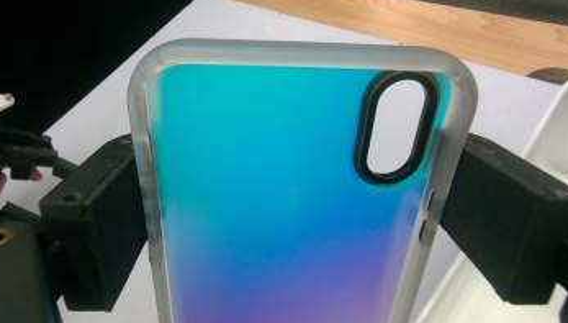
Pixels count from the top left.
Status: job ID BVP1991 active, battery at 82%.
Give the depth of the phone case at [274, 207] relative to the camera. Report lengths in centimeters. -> 9.1
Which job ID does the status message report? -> The job ID is BVP1991.
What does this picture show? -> A phone case with a blue-to-purple gradient back and a frosted, see-through rim is held between two black gripper fingers above a white surface.
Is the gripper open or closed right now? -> It is closed on the object between its fingers, though the fingers are still spread apart by that object's width.
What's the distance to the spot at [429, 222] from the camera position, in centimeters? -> 9.4
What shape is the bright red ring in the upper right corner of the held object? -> The ring is black, not red, and it is an elongated oval.
